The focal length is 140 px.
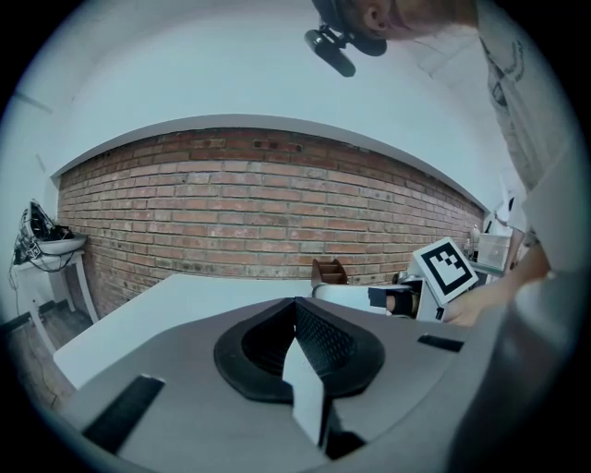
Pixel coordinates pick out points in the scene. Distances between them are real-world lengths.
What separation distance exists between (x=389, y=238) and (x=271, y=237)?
0.66 metres

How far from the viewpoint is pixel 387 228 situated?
703mm

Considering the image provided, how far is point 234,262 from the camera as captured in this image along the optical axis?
1.932 feet

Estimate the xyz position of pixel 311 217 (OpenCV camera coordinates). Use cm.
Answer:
(8.3, -6.9, 63.1)

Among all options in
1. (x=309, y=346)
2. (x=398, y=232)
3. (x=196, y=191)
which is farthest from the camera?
(x=398, y=232)

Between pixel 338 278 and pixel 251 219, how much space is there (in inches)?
16.96

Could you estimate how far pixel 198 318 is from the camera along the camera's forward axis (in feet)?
1.00

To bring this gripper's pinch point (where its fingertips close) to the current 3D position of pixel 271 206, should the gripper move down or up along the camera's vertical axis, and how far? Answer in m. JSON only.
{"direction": "up", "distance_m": 0.168}

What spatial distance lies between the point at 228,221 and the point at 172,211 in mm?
292

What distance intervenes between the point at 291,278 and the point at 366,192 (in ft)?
1.90

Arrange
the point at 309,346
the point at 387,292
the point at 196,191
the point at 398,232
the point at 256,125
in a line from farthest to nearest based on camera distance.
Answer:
the point at 398,232, the point at 196,191, the point at 256,125, the point at 387,292, the point at 309,346

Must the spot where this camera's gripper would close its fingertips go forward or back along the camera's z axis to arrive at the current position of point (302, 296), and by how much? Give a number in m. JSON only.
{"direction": "forward", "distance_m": 0.384}

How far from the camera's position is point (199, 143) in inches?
20.51

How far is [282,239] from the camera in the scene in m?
0.62

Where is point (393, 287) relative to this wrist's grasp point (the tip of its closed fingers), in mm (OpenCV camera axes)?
(93, 2, 7)

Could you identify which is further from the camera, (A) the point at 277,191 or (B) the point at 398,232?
(B) the point at 398,232

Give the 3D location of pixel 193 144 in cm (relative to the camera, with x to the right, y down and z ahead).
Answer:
(-48.0, -42.3, 51.5)

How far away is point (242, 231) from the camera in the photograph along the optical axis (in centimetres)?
58.7

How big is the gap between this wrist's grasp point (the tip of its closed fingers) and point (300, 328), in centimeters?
2.6

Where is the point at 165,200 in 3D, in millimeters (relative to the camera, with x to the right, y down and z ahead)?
(-609, -155, 516)

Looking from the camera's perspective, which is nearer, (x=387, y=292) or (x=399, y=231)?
(x=387, y=292)

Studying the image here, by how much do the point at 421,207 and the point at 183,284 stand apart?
1410 millimetres

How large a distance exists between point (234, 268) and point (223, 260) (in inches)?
2.37

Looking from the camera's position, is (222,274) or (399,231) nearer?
(222,274)

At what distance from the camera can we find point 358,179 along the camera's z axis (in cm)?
65.4

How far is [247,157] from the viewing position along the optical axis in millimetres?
566

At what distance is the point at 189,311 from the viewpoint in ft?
1.05
